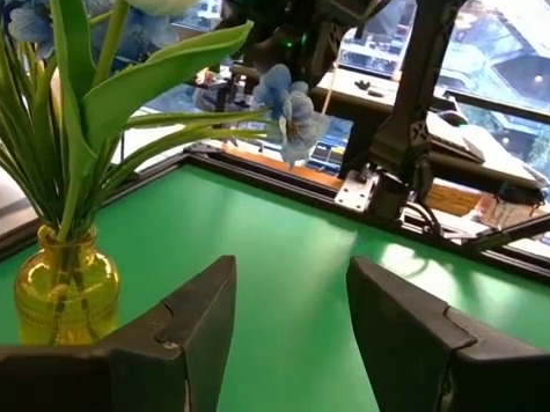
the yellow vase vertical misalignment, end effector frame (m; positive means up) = -0.069
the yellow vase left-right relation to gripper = left
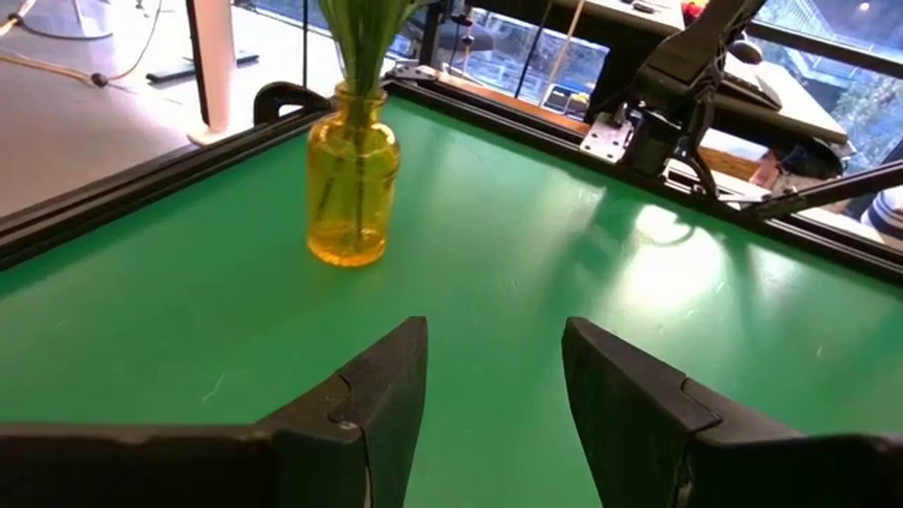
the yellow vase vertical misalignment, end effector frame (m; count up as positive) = +0.023
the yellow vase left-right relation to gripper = left
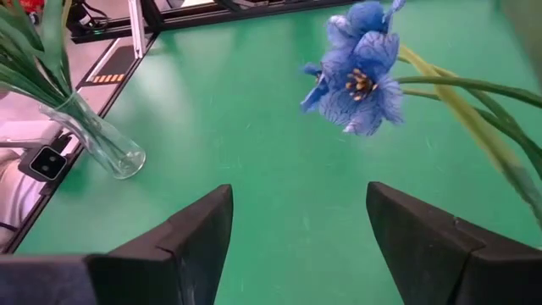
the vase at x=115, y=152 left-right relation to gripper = left
